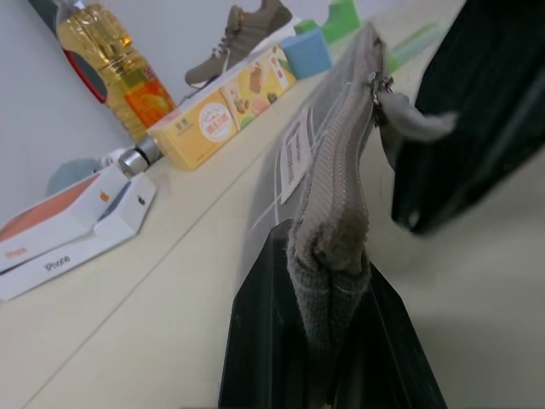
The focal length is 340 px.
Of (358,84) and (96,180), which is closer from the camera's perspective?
(358,84)

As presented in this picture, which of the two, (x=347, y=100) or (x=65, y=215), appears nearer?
(x=347, y=100)

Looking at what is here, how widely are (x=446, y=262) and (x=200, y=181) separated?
286 millimetres

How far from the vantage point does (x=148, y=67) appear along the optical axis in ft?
1.845

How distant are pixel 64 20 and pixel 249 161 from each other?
1.322ft

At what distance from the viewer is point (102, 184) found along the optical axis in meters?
0.361

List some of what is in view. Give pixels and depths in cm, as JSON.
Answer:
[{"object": "white label", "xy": [296, 154], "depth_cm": 14.3}]

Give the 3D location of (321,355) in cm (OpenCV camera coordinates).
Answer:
(0.9, 2.8, 6.2)

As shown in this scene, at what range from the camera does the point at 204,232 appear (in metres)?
0.272

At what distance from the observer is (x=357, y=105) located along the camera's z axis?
83 mm

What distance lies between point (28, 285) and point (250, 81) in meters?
0.357

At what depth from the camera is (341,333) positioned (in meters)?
0.061

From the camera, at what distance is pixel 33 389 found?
0.216 metres

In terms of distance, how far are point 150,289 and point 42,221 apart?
0.573ft

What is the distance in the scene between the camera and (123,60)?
1.748 feet

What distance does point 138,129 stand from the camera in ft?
1.841

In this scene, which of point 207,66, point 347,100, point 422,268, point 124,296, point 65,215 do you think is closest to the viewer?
point 347,100

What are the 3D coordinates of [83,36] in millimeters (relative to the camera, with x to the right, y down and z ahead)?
(-289, -259, 507)
